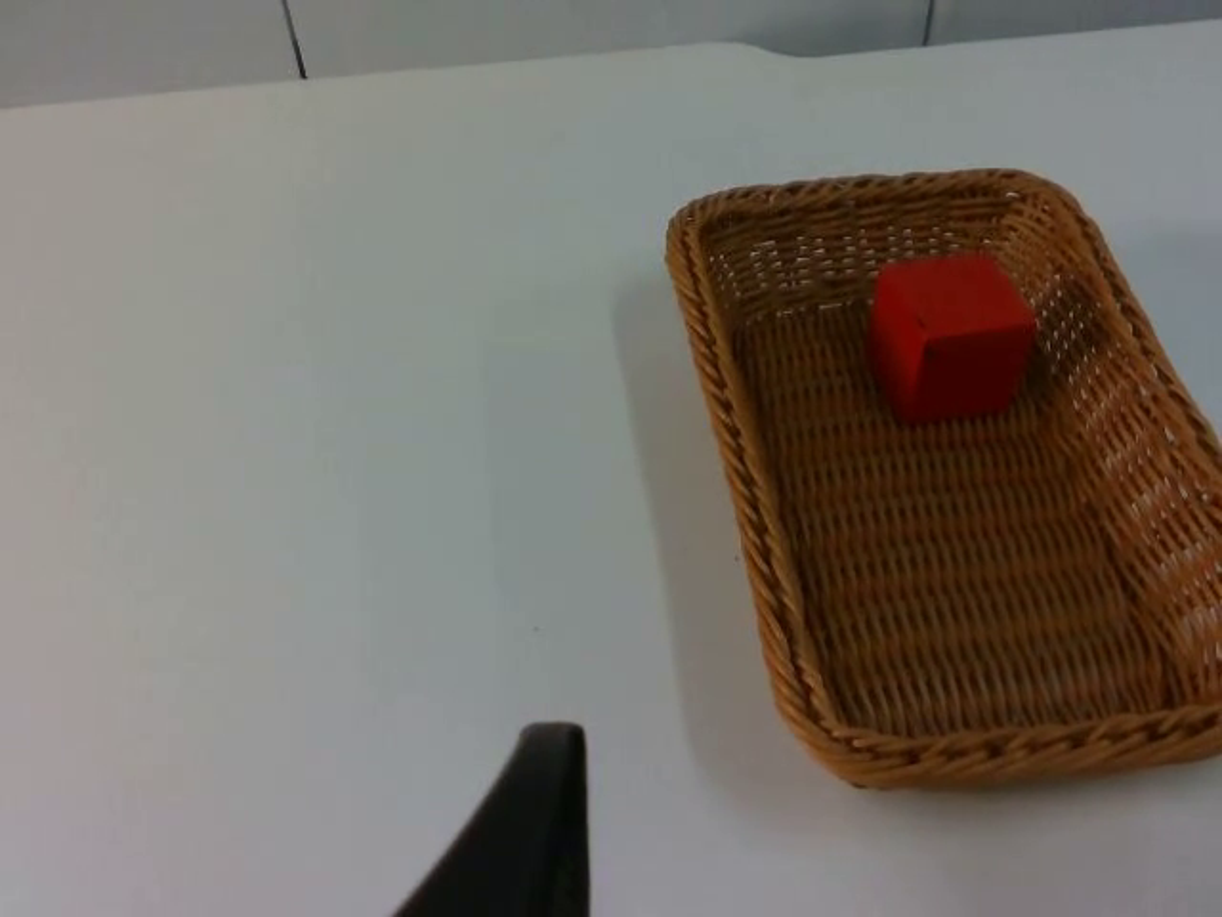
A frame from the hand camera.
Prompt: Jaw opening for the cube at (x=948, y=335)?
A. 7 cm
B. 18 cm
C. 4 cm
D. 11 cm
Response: A

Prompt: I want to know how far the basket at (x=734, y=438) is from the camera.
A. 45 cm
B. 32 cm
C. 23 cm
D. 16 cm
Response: A

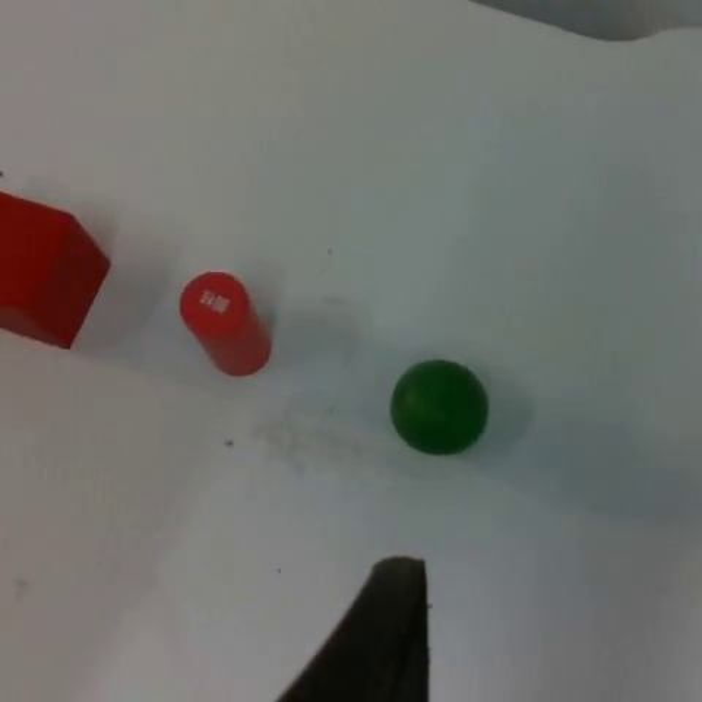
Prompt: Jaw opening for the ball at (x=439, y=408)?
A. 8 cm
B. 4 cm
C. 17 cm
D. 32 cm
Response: B

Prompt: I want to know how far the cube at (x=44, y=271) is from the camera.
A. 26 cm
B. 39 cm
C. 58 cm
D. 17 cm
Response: B

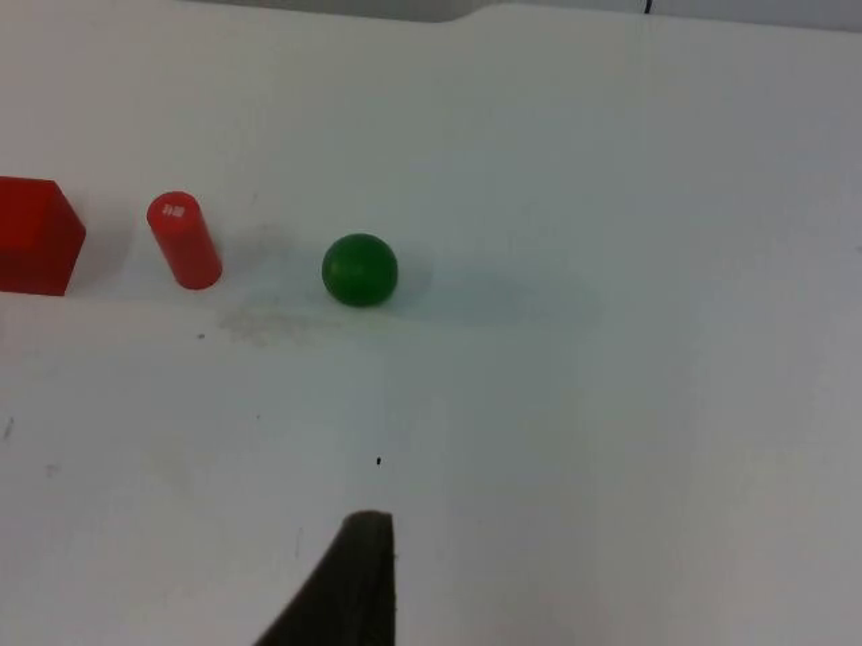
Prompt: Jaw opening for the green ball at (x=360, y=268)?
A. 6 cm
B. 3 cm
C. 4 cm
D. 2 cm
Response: C

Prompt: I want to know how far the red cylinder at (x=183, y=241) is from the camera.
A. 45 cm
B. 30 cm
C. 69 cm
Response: A

